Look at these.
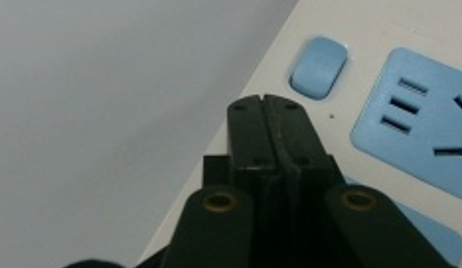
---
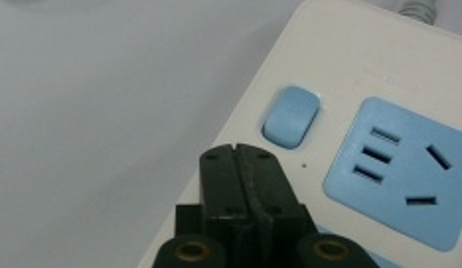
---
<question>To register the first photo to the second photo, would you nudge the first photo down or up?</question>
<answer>down</answer>
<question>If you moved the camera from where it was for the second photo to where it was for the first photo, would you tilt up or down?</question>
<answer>down</answer>
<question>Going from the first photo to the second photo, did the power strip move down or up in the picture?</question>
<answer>down</answer>
